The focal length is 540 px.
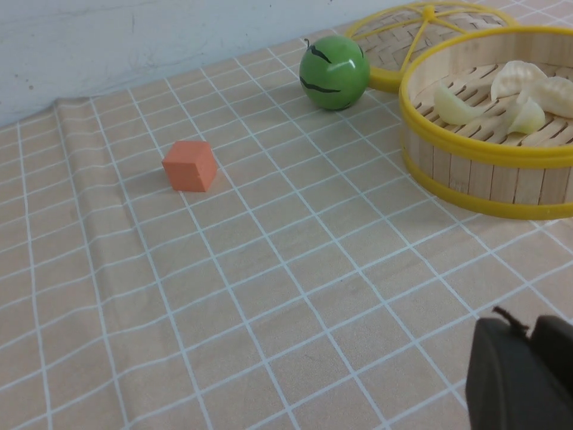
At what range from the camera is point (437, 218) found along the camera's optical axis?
1.472ft

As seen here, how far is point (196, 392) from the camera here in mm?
365

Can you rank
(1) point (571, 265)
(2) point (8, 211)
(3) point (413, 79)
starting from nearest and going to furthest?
(1) point (571, 265) → (3) point (413, 79) → (2) point (8, 211)

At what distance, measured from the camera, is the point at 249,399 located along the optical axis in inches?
13.95

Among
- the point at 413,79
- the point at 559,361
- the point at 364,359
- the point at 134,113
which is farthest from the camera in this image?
the point at 134,113

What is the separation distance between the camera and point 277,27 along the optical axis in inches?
30.10

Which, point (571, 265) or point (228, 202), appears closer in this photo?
point (571, 265)

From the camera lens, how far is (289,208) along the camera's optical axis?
490 millimetres

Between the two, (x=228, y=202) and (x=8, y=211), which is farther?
(x=8, y=211)

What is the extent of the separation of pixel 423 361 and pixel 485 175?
0.518 feet

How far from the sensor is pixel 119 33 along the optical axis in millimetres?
699

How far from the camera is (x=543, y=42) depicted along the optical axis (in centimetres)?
52.5

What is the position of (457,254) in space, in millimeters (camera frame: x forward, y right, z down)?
(416, 133, 31)

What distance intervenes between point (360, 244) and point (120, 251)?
213 millimetres

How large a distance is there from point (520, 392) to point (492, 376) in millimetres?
10

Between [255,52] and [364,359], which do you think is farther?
[255,52]

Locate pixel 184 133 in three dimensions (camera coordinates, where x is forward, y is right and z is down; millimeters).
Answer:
(621, -116, -93)

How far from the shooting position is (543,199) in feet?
1.357

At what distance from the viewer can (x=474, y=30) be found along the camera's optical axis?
633mm

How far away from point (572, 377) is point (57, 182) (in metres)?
0.581

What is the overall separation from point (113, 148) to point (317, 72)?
24.6cm

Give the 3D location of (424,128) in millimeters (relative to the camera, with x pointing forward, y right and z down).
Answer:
(442, 114, -71)

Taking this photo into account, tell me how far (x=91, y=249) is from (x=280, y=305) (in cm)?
19.5
